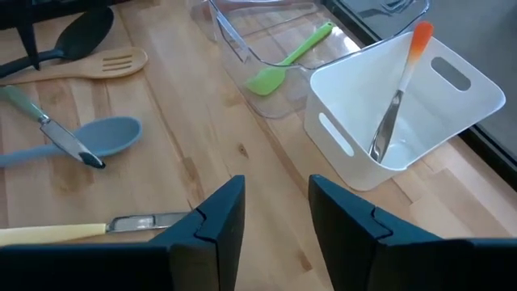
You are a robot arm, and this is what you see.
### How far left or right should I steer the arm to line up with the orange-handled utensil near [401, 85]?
right by 16.7 centimetres

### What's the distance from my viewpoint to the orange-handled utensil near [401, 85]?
32.4 centimetres

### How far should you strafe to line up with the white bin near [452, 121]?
right by 24.3 centimetres

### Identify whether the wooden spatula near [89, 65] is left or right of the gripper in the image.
left

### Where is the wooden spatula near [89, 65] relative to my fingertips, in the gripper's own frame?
left by 25.7 centimetres / up by 2.8 centimetres / forward by 30.0 centimetres

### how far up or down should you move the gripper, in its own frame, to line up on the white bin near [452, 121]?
down by 3.7 centimetres

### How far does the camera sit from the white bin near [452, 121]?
33.7 centimetres

